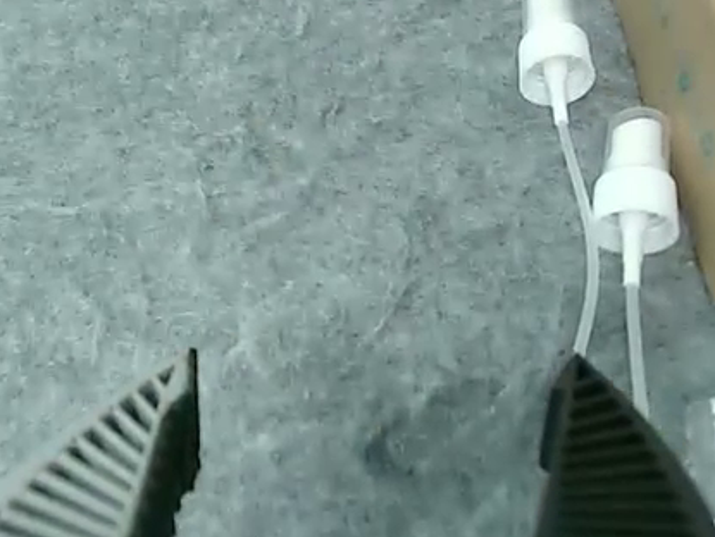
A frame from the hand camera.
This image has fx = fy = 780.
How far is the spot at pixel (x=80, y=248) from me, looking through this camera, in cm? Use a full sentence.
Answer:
The spot at pixel (x=80, y=248) is at a depth of 22.2 cm.
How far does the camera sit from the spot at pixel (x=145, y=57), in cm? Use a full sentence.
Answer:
The spot at pixel (x=145, y=57) appears at a camera distance of 25.4 cm.
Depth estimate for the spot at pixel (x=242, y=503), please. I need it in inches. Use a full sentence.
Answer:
The range from the camera to the spot at pixel (x=242, y=503) is 7.6 in.
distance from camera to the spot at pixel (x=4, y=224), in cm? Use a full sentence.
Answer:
The depth of the spot at pixel (x=4, y=224) is 22.6 cm.
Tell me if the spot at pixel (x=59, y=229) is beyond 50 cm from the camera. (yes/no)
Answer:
no
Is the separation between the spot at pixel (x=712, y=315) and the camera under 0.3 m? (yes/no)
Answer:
yes
